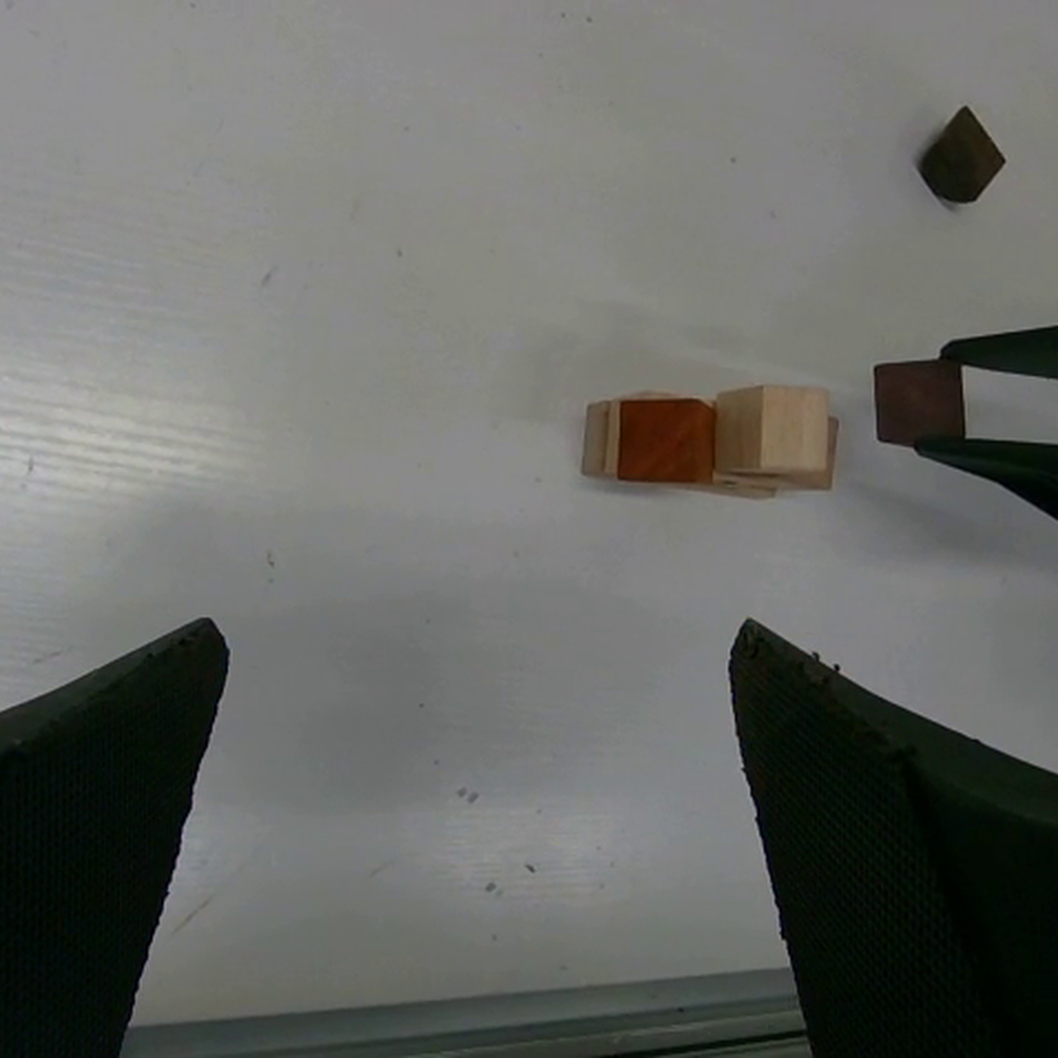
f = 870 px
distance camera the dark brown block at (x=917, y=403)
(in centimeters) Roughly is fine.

Around 31 cm

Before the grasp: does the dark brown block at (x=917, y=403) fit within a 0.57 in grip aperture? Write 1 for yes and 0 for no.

0

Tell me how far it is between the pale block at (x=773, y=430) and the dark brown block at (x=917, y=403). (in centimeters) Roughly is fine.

Around 5 cm

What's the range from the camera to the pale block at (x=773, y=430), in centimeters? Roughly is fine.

Around 31 cm

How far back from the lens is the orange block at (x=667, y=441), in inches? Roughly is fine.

Around 12 in

